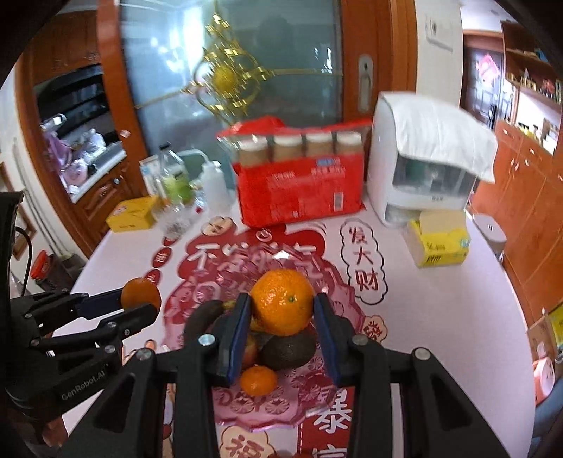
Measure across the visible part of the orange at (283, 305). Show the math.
Real size ≈ 4.0 cm
Edges: (278, 269), (288, 335)
Size in the image = √((288 - 278)² + (335 - 269)²) = 67 px
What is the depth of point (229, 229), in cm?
49.8
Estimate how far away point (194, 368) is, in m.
0.061
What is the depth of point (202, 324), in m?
0.270
